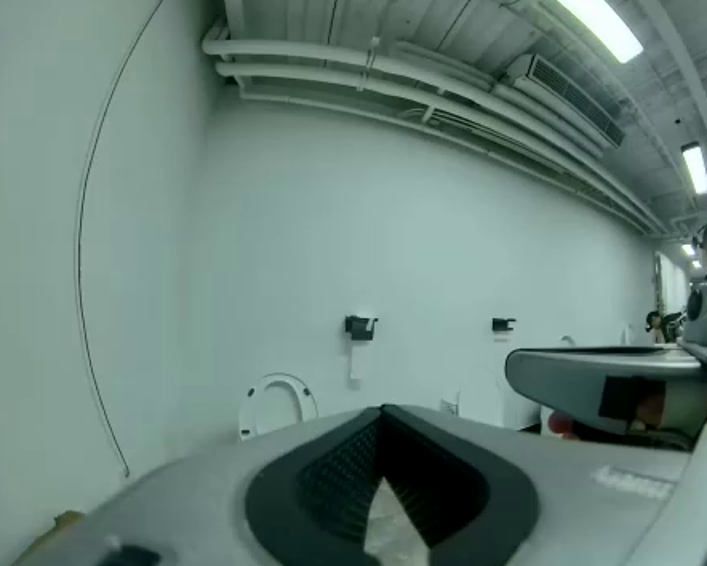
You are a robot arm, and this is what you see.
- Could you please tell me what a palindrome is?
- A palindrome is a word or phrase that reads the same forwards and backwards.
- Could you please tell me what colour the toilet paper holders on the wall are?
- The toilet paper holders are black.
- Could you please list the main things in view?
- Toilet seat, toilet paper holders, wall, ceiling pipes, air vent unit, ceiling lights, robot parts.
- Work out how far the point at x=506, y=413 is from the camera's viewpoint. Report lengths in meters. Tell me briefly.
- I'd estimate 1.54 m.
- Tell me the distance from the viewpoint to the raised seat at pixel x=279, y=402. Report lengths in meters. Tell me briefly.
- Close to 1.05 m.
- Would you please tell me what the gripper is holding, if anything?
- Nothing that can be seen.
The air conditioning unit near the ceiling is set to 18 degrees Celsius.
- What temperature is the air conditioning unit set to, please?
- 18 degrees Celsius.
